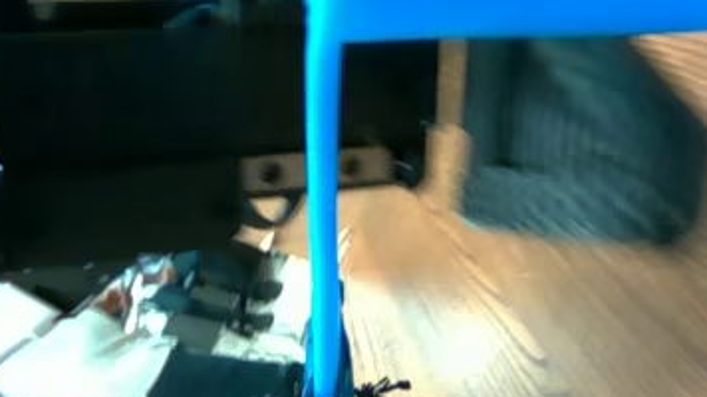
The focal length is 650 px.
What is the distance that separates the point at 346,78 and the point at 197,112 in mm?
37

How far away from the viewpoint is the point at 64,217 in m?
0.129

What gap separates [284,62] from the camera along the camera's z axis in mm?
137

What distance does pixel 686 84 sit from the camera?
19.23 inches

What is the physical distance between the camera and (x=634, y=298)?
455 millimetres

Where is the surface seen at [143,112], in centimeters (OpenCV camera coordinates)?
(-4.3, -1.8, 13.3)

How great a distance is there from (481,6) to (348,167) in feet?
0.293

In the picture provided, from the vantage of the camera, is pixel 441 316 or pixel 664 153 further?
pixel 441 316

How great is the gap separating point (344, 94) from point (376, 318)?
648 millimetres

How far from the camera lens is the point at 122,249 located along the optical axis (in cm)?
13.4

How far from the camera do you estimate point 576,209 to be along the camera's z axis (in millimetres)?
111

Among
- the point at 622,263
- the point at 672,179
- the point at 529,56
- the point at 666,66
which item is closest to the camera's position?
the point at 672,179

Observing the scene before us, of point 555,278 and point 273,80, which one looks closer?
point 273,80

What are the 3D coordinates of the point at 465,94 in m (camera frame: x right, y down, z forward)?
(0.025, -0.023, 0.145)

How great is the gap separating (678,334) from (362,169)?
341 mm

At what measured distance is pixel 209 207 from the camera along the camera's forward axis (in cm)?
13.8

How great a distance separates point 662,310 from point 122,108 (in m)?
0.404

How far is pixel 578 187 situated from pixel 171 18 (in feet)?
0.290

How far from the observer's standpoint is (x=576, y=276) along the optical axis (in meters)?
0.511

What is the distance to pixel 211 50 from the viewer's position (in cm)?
13.3

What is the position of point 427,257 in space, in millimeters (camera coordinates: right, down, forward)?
(84, 66, 726)

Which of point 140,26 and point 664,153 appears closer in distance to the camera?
point 664,153

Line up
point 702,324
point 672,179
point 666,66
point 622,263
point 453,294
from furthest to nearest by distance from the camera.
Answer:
point 453,294 > point 666,66 > point 622,263 > point 702,324 > point 672,179
